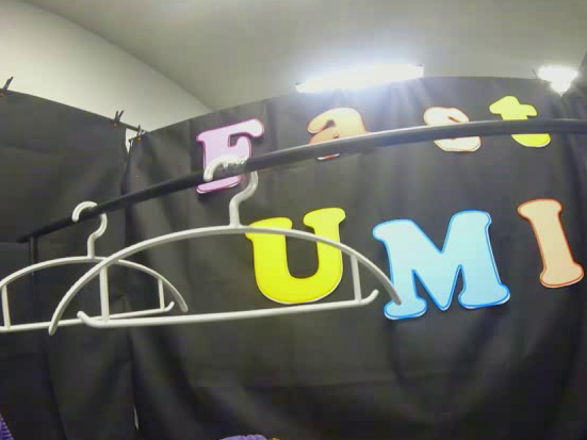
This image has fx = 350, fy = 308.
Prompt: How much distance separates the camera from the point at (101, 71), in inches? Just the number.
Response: 80.7

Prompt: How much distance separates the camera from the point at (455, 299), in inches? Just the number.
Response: 30.7

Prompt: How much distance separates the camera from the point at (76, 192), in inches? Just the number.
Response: 40.6

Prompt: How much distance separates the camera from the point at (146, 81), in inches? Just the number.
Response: 98.0

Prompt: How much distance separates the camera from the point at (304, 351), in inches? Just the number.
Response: 32.1

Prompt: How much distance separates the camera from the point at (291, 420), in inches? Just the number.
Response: 28.7

